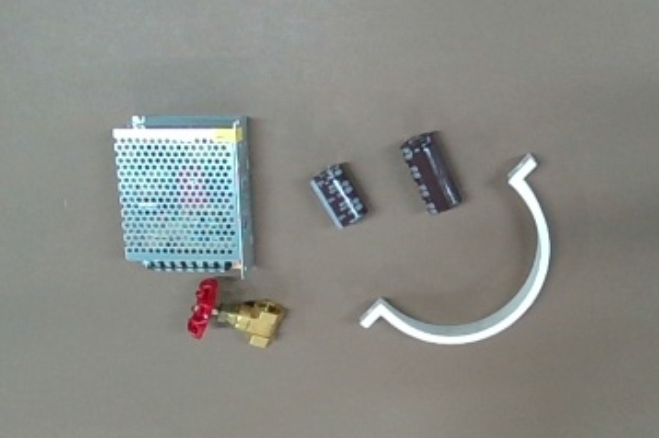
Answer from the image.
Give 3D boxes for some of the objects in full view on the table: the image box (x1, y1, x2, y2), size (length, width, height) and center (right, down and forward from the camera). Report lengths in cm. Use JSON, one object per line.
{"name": "black capacitor", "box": [401, 133, 462, 213], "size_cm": [6.4, 3.0, 1.8], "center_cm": [8.3, -3.8, 57.7]}
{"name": "white curved handle", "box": [359, 155, 552, 344], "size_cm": [19.6, 9.3, 2.3], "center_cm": [12.7, 4.6, 58.8]}
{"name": "brass valve", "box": [217, 300, 285, 348], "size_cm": [5.2, 3.4, 2.2], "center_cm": [-6.6, 8.8, 63.0]}

